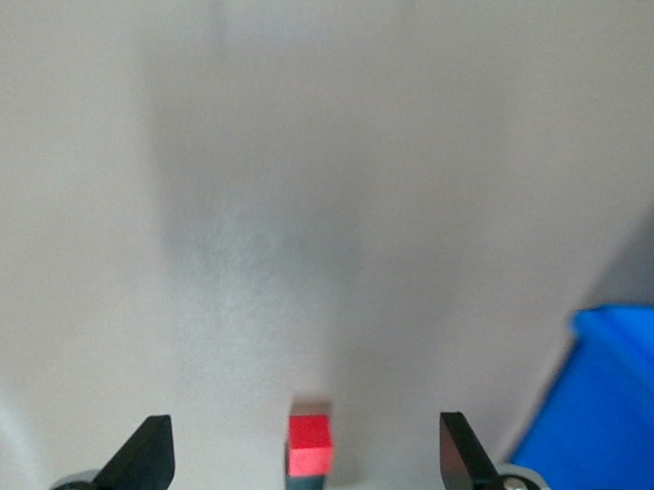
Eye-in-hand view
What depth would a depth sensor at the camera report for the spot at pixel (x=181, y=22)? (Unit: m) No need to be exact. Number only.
0.23
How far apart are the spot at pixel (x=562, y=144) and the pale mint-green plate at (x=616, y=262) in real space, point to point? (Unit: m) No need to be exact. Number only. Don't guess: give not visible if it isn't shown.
not visible
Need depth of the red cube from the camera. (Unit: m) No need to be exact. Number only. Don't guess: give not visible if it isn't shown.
0.37
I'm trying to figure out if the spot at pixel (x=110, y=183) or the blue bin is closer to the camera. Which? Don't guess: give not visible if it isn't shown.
spot at pixel (x=110, y=183)
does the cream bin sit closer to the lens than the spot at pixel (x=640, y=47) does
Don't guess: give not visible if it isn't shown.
not visible
